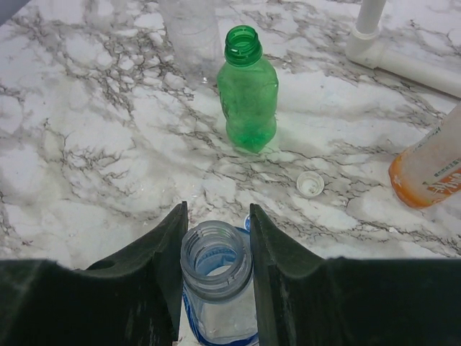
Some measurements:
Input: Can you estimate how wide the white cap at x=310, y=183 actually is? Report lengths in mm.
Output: 31 millimeters
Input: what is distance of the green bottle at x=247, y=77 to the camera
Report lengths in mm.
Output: 244 millimeters
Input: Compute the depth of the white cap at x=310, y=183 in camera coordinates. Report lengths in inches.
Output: 13.2 inches
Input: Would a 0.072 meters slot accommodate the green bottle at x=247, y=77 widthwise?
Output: yes
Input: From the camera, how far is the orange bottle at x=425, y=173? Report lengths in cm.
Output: 25.2 centimeters
